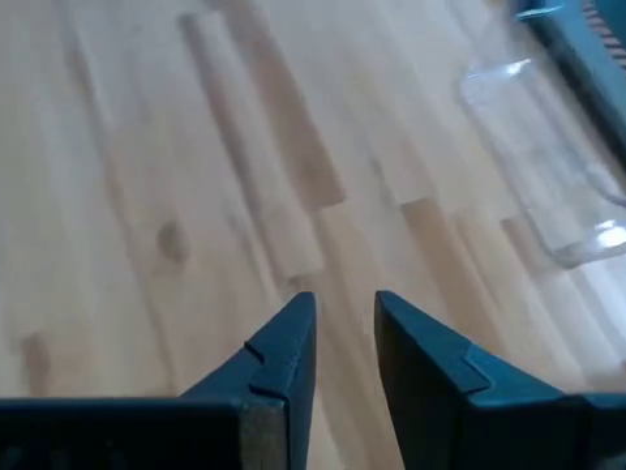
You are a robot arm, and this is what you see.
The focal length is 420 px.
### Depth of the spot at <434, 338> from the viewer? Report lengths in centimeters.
8 cm

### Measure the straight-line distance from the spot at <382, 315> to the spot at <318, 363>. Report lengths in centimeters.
23 cm

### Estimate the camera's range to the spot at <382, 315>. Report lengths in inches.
4 in

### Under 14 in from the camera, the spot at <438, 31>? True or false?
False

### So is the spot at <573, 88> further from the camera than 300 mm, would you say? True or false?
True

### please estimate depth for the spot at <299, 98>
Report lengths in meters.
0.40 m

